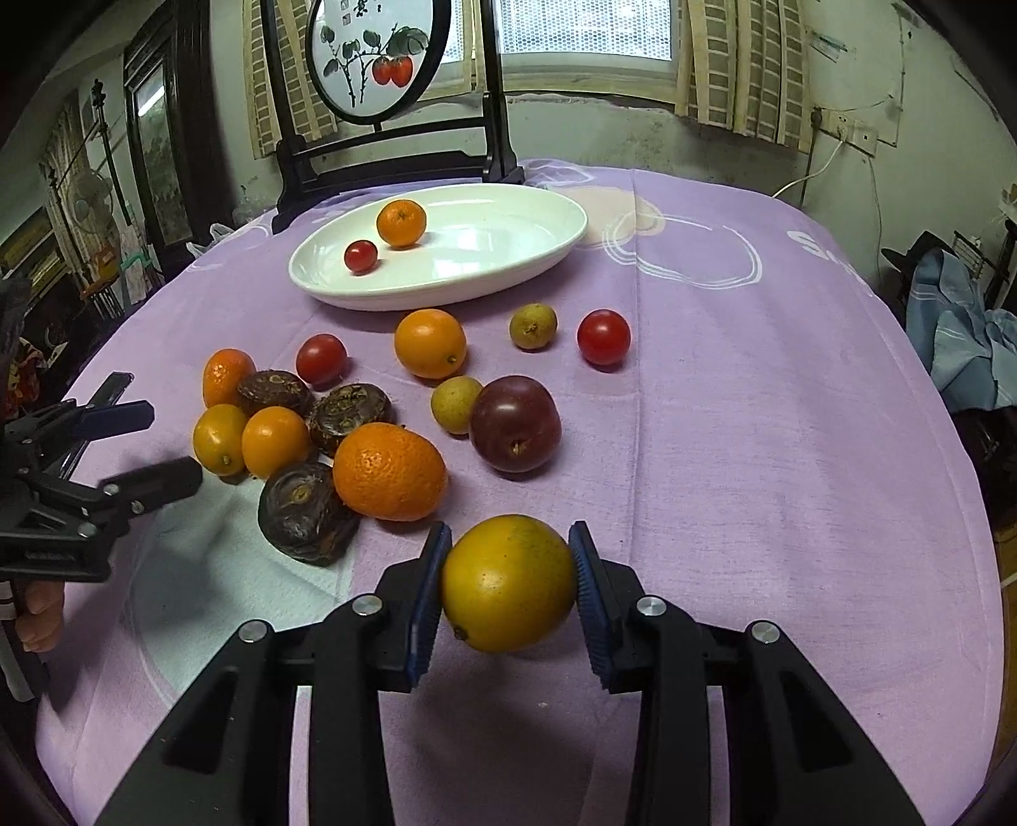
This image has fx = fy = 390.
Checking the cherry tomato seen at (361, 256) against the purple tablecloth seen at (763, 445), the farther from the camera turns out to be the cherry tomato.
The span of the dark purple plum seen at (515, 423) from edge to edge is 3.7cm.
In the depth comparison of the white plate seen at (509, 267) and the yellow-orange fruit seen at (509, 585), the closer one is the yellow-orange fruit.
